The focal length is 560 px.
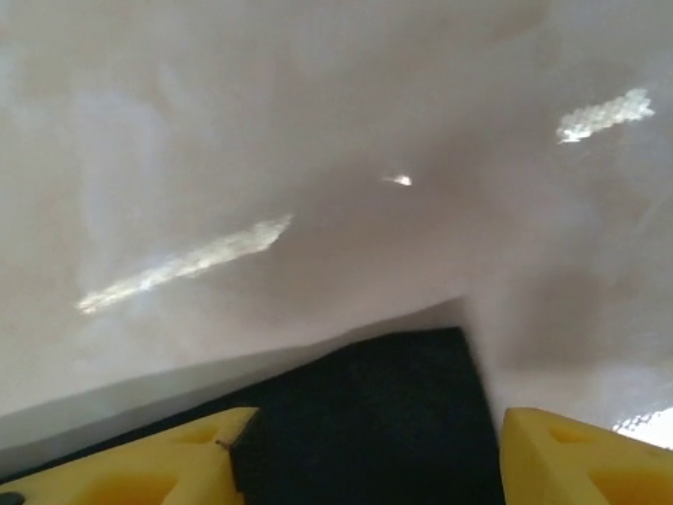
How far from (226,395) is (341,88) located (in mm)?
66

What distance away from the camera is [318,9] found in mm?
90

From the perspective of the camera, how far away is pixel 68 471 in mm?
74

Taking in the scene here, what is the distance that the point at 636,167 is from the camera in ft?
0.28

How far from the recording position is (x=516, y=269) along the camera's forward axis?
0.315 feet

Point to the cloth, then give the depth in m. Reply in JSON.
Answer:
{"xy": [381, 403], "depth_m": 0.109}

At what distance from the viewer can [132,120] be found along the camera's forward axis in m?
0.10

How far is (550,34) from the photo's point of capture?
0.273 feet

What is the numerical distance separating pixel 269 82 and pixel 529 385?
0.07 metres

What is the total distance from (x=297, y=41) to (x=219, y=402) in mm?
73

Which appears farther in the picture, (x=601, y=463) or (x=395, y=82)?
(x=395, y=82)

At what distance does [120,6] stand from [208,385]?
0.243 feet

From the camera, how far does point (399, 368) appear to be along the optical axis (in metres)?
0.11

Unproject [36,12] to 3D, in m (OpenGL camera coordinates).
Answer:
(-0.054, 0.043, -0.101)

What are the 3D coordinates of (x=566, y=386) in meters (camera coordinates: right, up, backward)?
(0.043, -0.025, -0.101)

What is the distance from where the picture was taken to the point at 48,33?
102mm

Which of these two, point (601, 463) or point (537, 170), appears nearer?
point (601, 463)

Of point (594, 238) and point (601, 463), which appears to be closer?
point (601, 463)
